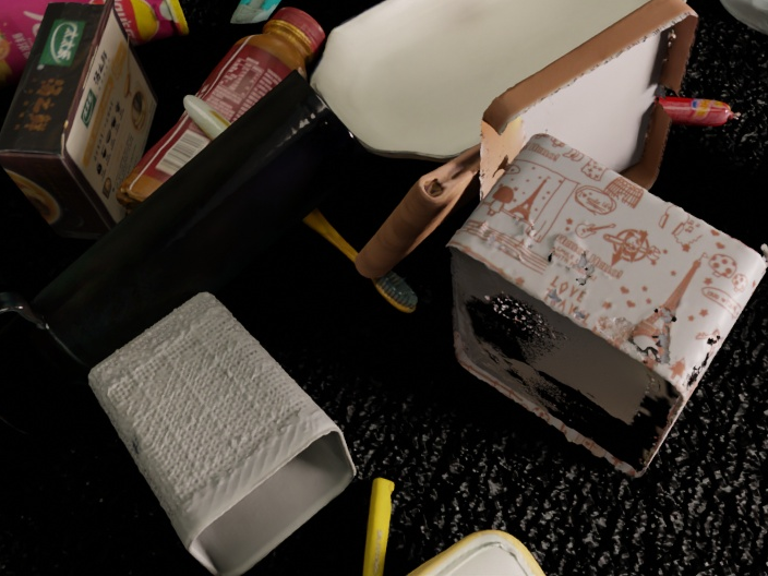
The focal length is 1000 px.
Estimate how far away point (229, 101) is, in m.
0.63
